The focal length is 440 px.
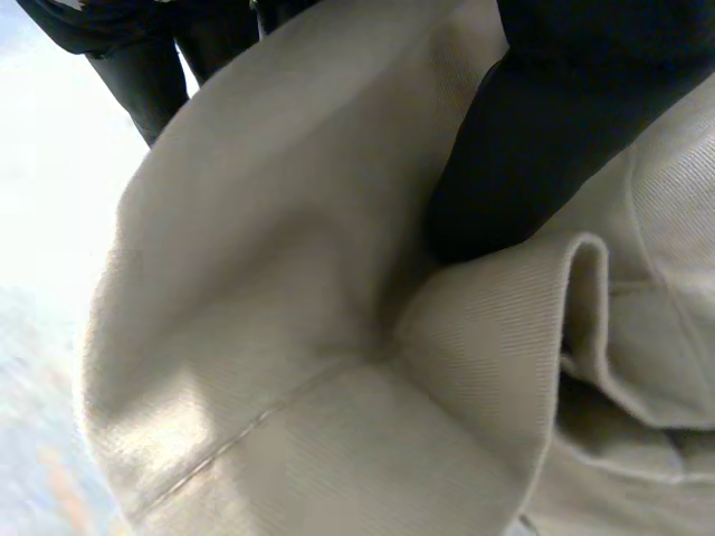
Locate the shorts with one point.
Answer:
[325,336]

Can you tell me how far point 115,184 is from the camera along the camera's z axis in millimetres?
603
